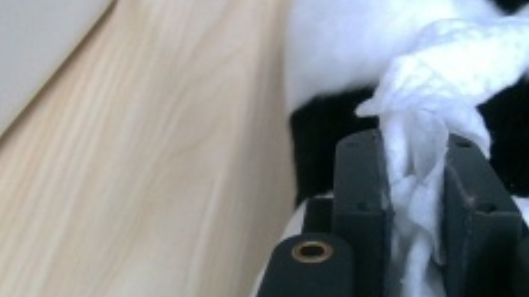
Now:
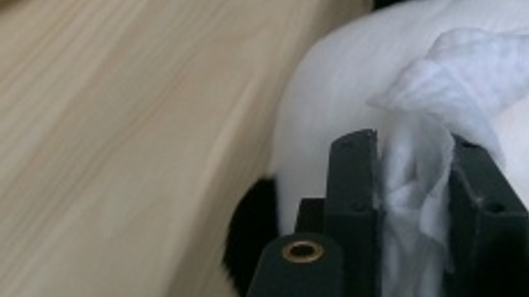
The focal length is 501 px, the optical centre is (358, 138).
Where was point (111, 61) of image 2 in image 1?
[80, 205]
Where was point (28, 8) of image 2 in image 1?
out of view
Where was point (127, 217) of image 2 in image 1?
out of view
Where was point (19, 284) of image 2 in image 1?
out of view
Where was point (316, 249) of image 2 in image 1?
on the gripper
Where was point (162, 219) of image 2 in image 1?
out of view
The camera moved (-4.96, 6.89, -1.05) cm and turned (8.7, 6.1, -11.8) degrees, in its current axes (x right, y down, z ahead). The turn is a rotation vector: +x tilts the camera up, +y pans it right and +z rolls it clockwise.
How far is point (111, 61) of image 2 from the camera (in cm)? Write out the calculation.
Match in image 1: (80, 205)
Lens distortion: small
Corrected for the turn = (80, 205) rotated by (-8.7, -6.1, 11.8) degrees = (-19, 221)
Parallax in y = 221 - 61 = 160 px
Pixels from centre = 221 - 138 = 83 px
Depth = (focal length * move down - pixels from centre * move ahead) / parallax = (501 * 6.89 - 83 * (-1.05)) / 160 = (3451.89 - (-87.15)) / 160 = 3539.04 / 160 = 22.1 cm
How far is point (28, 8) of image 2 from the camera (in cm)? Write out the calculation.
Match in image 1: out of view, so can't triangulate
Depth by eye ~ 22.1 cm
